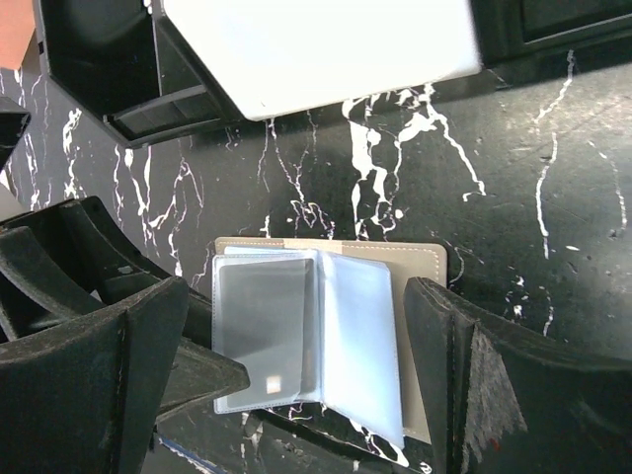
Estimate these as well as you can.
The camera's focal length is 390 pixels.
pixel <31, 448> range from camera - 67 mm
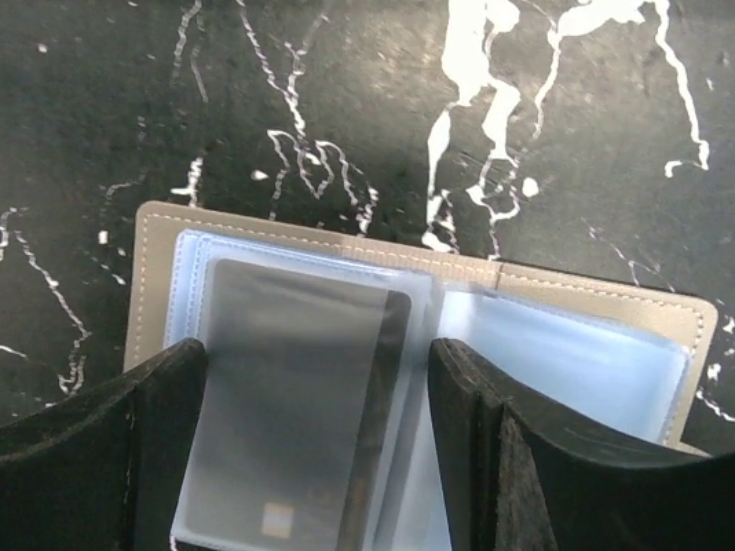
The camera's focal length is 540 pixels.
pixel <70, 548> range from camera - 71 mm
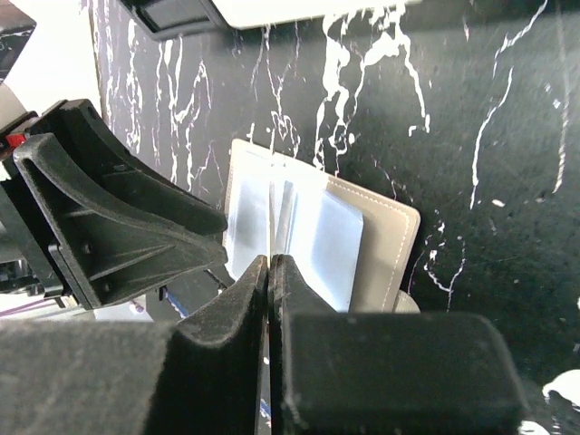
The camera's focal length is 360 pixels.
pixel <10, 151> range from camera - 166 mm
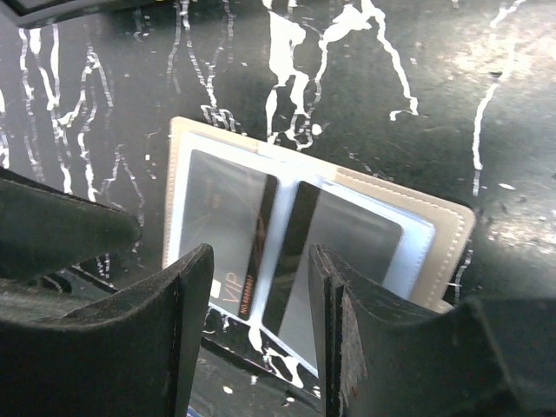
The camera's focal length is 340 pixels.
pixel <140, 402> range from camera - 71 mm
